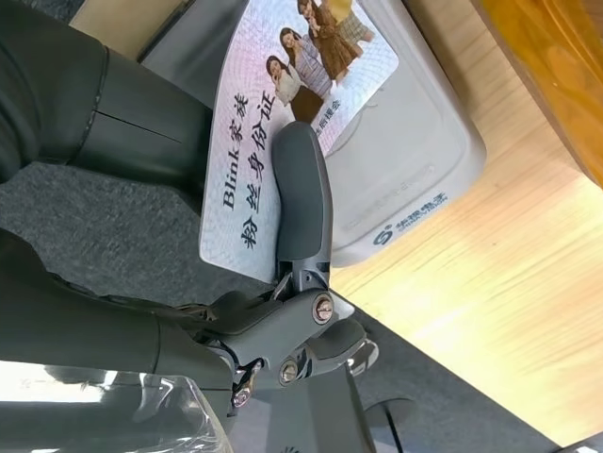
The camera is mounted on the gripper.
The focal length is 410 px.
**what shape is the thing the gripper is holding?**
flat rectangle with rounded corners

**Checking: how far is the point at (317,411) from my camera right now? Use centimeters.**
103.9

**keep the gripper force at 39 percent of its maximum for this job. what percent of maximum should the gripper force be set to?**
the gripper force should be set to 39 percent of its maximum.

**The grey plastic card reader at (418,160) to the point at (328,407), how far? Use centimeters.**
104.2

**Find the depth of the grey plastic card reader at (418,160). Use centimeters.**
15.0

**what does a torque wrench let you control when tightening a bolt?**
how much torque is applied

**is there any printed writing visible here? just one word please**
yes

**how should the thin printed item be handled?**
grip it gently and keep it flat so it doesn't bend or get scratched.

